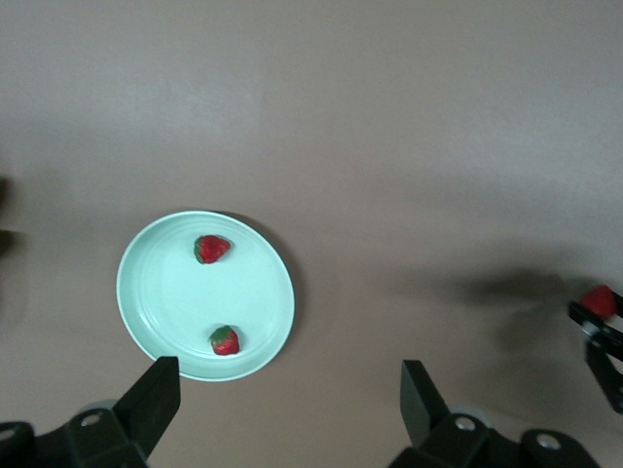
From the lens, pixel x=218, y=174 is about 406 mm away.
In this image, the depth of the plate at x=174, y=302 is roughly 440 mm.
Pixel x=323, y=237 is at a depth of 414 mm.
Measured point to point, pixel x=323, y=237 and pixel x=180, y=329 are 203 mm apart.
